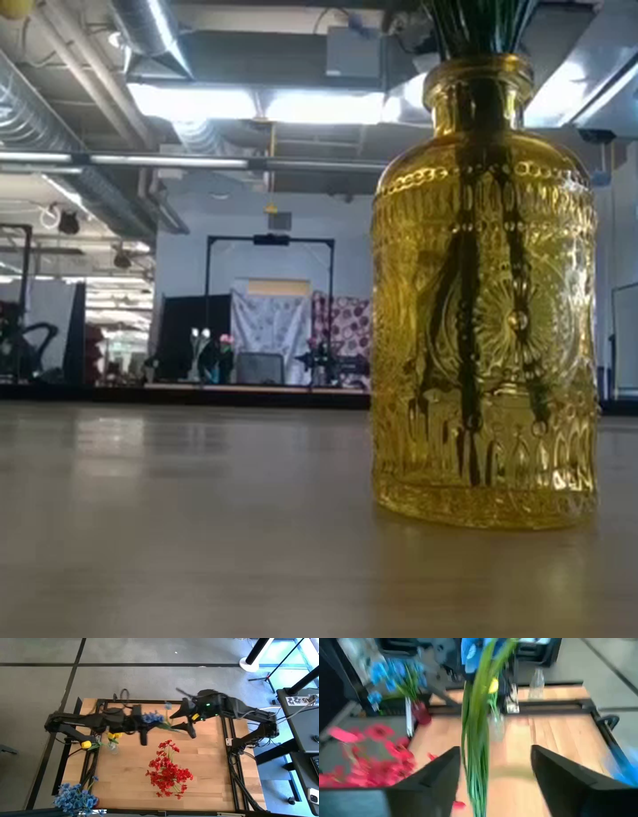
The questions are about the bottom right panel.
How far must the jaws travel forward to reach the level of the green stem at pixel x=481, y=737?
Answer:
0.025 meters
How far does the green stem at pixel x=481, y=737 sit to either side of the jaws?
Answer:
0.008 meters to the left
